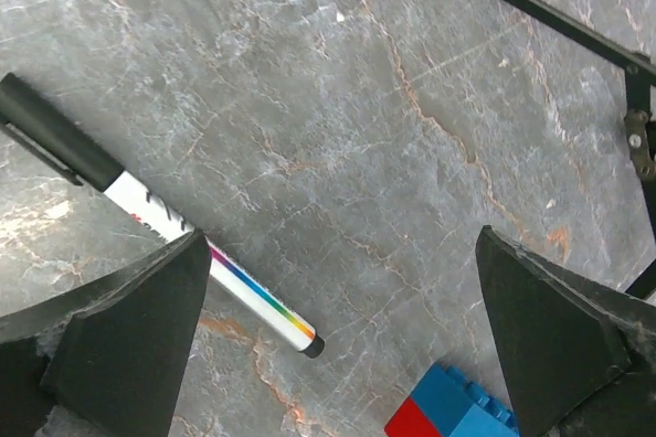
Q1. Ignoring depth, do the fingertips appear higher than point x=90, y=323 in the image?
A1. yes

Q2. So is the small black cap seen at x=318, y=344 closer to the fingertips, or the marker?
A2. small black cap

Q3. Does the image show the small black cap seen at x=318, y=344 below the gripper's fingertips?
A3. yes

